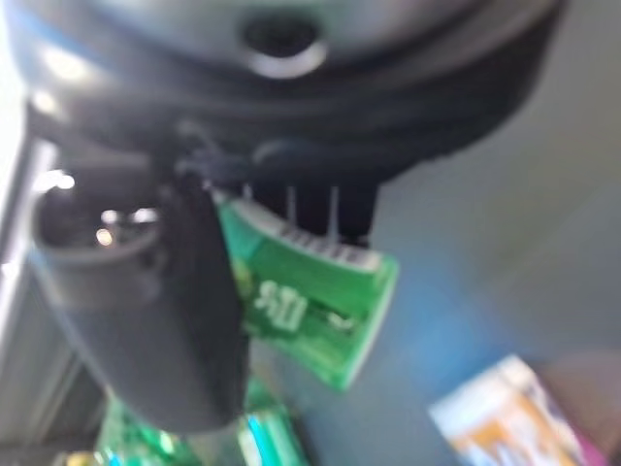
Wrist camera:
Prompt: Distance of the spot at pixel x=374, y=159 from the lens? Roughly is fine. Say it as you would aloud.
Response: Sixty-four millimetres.

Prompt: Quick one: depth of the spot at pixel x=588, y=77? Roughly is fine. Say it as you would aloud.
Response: One hundred fifty-two millimetres.

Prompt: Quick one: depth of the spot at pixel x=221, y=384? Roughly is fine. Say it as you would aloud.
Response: Sixty-eight millimetres.

